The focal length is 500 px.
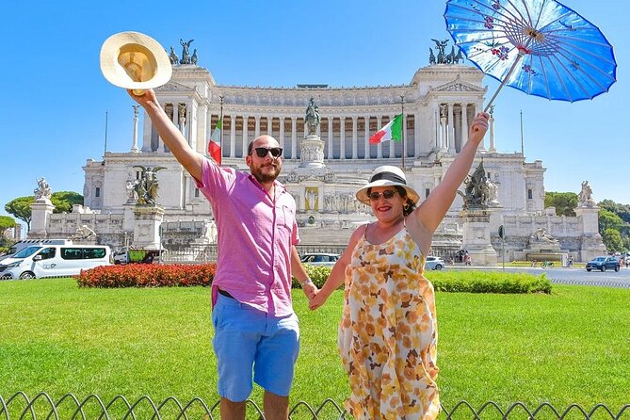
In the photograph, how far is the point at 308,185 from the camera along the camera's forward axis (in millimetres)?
57156

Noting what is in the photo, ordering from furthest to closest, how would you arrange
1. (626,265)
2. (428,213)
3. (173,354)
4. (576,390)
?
(626,265) > (173,354) > (576,390) > (428,213)

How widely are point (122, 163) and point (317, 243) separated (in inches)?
1650

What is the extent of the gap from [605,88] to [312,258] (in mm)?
21538

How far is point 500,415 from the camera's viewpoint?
565 centimetres

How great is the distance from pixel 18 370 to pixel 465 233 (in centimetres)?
3054

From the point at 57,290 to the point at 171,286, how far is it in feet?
13.2

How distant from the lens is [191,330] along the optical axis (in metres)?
10.1

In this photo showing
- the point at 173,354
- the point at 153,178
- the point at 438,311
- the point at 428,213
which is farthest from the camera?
the point at 153,178

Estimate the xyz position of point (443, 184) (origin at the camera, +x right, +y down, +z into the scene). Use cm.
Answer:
(96, -19, 374)

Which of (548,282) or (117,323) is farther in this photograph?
(548,282)

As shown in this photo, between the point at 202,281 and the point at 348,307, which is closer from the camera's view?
the point at 348,307

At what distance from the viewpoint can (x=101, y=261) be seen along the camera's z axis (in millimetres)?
28672

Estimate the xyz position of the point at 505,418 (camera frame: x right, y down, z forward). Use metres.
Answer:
(1.76, 1.93, 4.61)

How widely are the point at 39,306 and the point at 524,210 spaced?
2621 inches

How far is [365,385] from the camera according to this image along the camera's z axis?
3.70m

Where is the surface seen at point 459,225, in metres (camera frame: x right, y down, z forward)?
(14.35, 1.55, 49.72)

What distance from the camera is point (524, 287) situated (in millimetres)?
17766

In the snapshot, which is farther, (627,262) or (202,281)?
(627,262)

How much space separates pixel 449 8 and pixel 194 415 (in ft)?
16.5

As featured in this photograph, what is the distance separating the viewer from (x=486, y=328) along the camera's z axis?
1035cm

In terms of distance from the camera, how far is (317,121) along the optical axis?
200ft

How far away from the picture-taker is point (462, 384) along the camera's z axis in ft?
21.7
